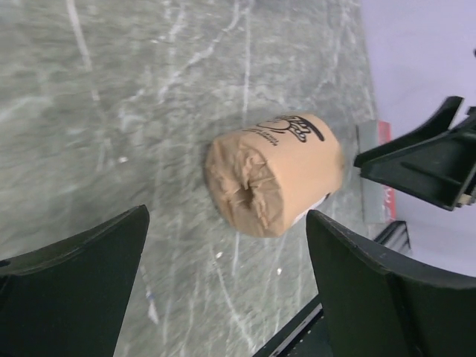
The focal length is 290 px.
I'd like to know the width of the tan kraft roll. In mm, please. Answer: 99 mm
What's your best estimate of how long the tan kraft roll is, in mm? Answer: 142 mm
What depth would a depth sensor at the camera report for the tan kraft roll, in mm? Answer: 242 mm
